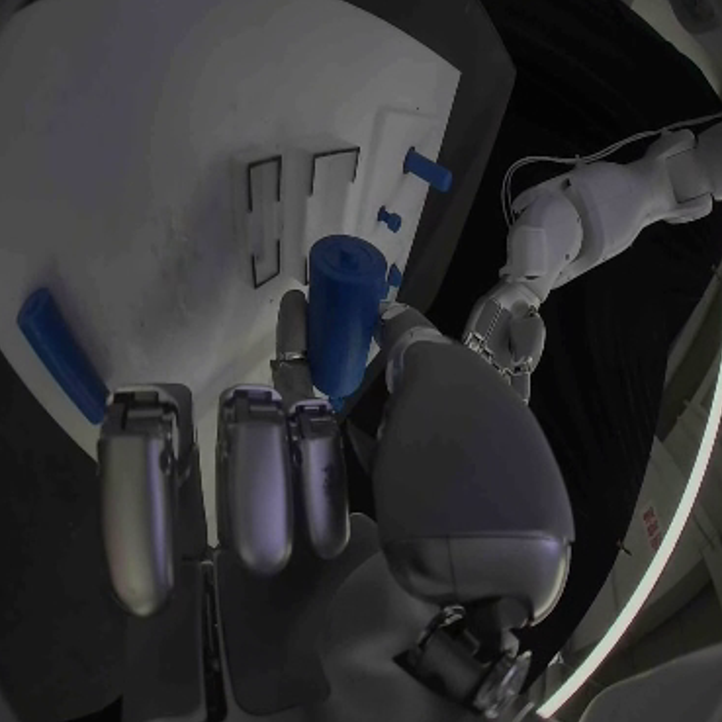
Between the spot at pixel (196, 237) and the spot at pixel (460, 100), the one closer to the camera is the spot at pixel (196, 237).
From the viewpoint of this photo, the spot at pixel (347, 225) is 188mm away.
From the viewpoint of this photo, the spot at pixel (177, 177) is 77mm away.
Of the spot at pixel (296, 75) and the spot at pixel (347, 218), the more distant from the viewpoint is the spot at pixel (347, 218).
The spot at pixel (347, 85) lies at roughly 120mm from the camera.
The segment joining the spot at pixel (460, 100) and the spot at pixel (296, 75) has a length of 261mm.
